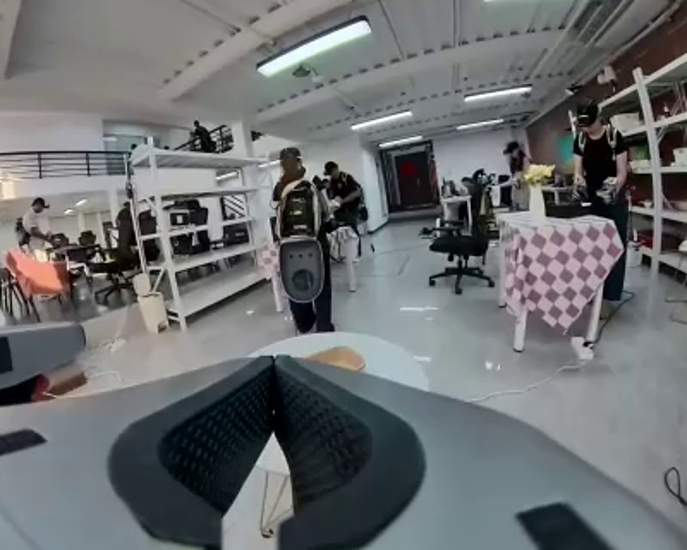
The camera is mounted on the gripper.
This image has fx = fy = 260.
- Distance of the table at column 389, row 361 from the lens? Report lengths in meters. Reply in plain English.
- The table at column 389, row 361 has a depth from the camera of 0.669 m.
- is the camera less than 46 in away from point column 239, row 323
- no
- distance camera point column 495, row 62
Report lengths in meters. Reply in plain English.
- Looking through the camera, point column 495, row 62 is about 3.155 m away.
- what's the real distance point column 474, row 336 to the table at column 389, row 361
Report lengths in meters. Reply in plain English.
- Point column 474, row 336 and the table at column 389, row 361 sit about 1.491 m from each other.
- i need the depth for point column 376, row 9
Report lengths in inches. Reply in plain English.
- Point column 376, row 9 sits 72.1 in from the camera.
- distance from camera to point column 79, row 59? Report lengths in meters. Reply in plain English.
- The estimated depth of point column 79, row 59 from the camera is 1.125 m.
